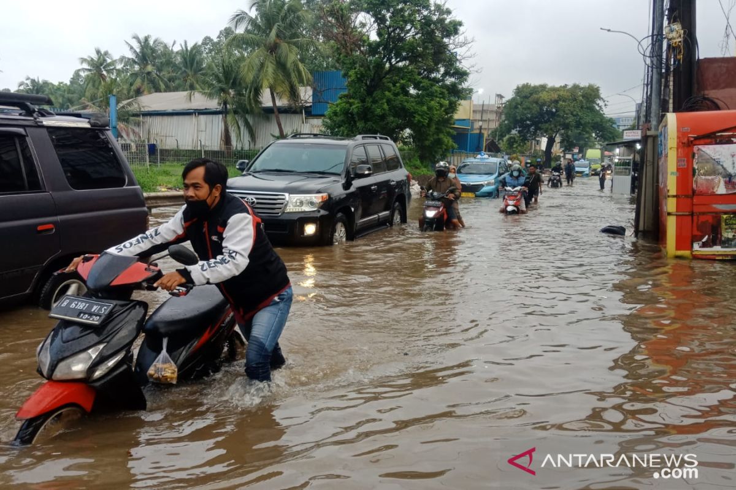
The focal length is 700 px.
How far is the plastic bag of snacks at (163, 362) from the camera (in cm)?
405.5
